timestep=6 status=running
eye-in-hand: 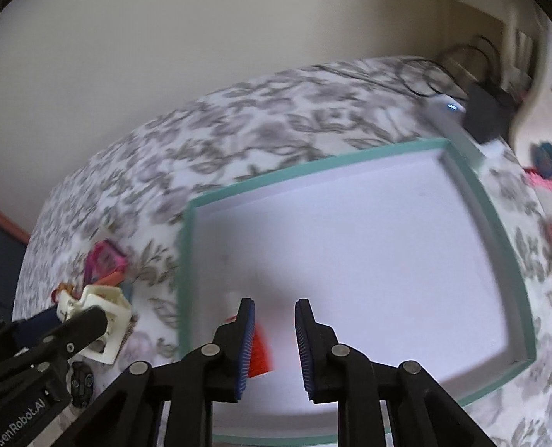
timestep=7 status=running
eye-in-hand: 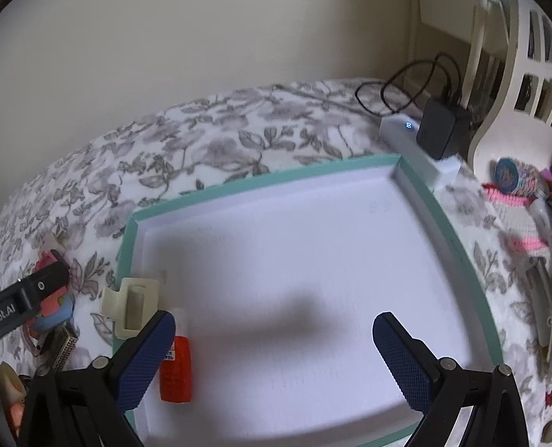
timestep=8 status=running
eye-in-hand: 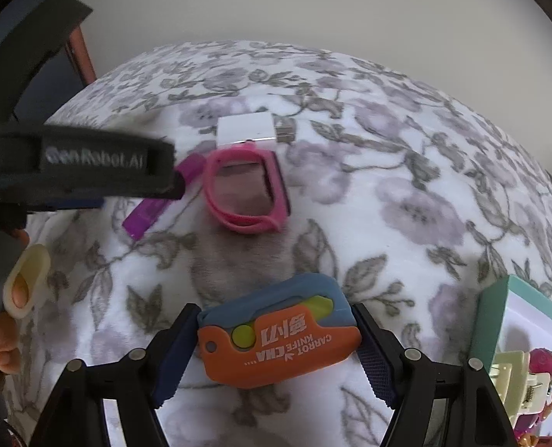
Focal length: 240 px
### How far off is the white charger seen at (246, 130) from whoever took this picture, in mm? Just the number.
158

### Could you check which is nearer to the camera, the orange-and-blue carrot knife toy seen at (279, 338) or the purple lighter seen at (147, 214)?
orange-and-blue carrot knife toy

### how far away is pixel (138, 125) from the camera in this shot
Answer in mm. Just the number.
220

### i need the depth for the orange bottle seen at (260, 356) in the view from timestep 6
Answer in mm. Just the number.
165

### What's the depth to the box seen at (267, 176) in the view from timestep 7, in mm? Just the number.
215

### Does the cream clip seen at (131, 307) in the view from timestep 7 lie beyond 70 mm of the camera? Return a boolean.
True

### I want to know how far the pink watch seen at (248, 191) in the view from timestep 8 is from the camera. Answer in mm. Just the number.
160

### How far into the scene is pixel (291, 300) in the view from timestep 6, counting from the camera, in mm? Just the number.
188

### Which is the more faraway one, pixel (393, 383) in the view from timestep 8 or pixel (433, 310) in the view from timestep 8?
pixel (433, 310) in the view from timestep 8

